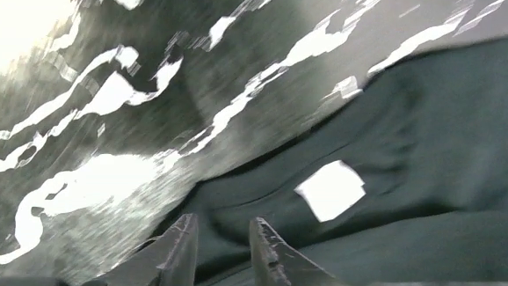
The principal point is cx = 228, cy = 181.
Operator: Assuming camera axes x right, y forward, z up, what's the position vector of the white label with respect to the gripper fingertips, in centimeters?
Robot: (7.3, 8.2, 1.4)
